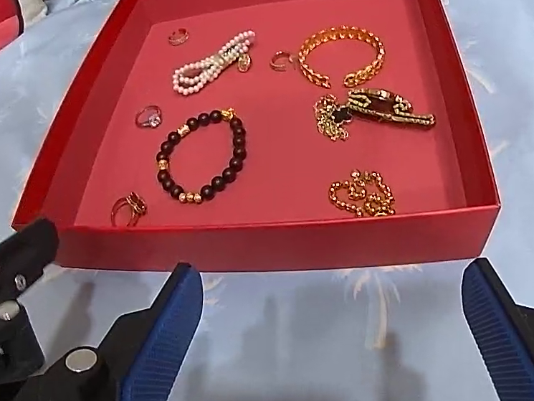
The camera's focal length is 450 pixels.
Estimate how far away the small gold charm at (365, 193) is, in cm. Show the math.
Real size ~ 3.4 cm
Edge pixels: (328, 193), (392, 193)
Apparent size = 392 - 328 = 64 px
Depth = focal length * real size / apparent size = 450 * 3.4 / 64 = 23.9 cm
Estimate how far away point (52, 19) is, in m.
0.421
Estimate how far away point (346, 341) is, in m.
0.187
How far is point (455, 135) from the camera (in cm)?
24.3
